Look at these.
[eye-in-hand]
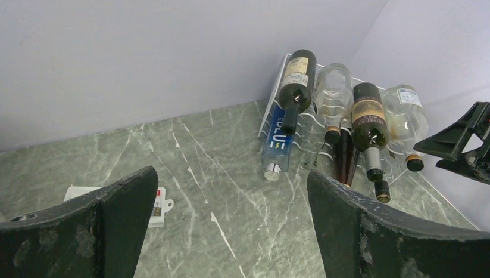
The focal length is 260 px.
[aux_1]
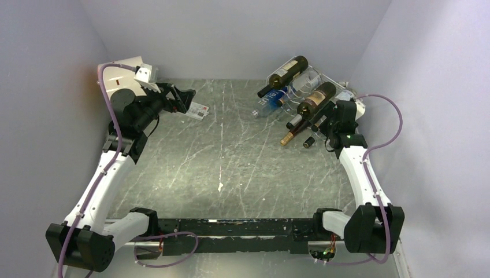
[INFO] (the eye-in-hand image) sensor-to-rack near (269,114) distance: 65.3 cm
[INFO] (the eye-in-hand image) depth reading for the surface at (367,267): 7.8 cm
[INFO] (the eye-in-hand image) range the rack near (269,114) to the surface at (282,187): 18.7 cm
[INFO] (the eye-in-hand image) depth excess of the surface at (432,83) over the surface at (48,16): 32.6 cm
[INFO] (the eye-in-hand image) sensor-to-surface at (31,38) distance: 39.2 cm
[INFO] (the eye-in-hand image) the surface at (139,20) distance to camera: 45.3 cm
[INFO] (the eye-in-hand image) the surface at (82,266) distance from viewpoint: 7.9 cm
